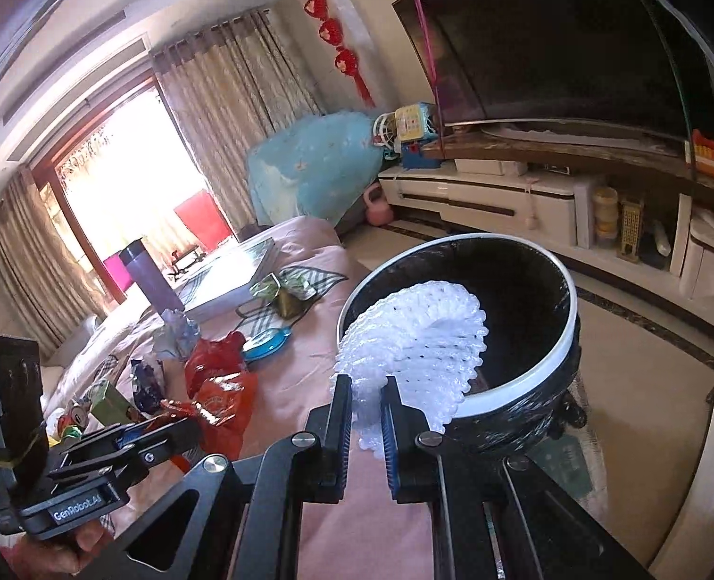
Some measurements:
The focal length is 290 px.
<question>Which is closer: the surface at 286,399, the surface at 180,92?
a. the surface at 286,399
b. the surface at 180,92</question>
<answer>a. the surface at 286,399</answer>
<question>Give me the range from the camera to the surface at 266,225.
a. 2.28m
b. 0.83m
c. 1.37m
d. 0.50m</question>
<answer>a. 2.28m</answer>
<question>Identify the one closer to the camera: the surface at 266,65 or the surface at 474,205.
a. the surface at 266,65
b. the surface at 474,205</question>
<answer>b. the surface at 474,205</answer>
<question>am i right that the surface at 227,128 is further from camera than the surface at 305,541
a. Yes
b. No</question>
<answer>a. Yes</answer>
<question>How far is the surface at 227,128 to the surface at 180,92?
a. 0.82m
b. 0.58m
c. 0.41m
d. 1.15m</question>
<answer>b. 0.58m</answer>
